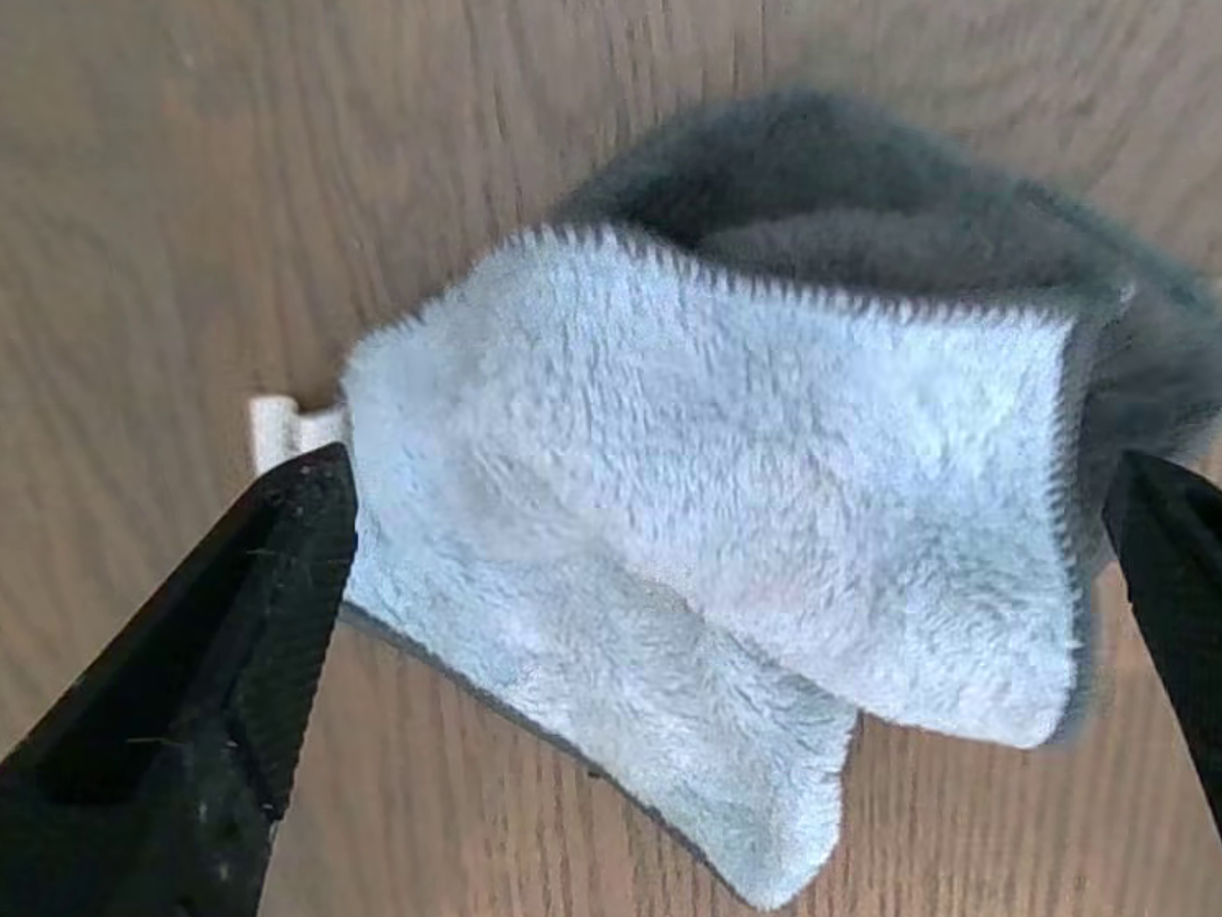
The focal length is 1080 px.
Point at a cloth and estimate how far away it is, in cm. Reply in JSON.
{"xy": [726, 538], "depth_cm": 15.9}
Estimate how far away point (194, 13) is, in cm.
19.8
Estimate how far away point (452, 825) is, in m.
0.27
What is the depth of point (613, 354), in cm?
15.2
